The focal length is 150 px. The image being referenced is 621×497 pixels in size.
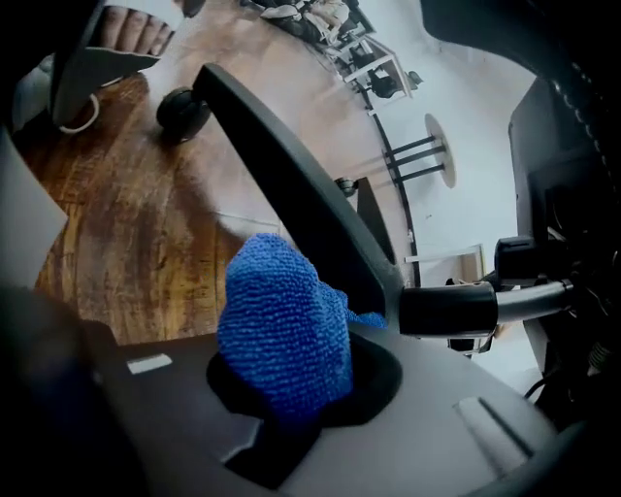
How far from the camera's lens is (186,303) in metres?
0.13

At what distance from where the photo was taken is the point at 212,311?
149 mm

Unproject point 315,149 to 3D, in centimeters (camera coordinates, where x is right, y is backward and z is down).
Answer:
(2.0, -39.6, -28.8)

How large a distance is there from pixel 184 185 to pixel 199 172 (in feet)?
0.09

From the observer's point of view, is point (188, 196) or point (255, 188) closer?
point (188, 196)

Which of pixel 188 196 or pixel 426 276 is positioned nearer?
pixel 188 196

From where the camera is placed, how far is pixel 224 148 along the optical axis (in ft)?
0.61

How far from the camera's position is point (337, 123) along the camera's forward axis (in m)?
0.59

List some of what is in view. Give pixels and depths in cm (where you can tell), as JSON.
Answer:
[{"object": "caster", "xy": [181, 112]}, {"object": "black leg", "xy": [290, 183], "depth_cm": 10.1}, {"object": "cloth", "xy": [286, 330]}]

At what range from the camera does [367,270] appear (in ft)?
0.34

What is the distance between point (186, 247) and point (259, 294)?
145mm

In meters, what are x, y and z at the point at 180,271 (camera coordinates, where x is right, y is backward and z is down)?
(-0.143, -0.131, 0.030)

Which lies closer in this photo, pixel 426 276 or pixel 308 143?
pixel 308 143

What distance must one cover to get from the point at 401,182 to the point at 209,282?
8.348ft

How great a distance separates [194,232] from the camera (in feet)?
0.49

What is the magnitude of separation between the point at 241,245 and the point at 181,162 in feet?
0.46

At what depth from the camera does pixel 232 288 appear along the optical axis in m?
0.06

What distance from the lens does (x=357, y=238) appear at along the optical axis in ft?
0.34
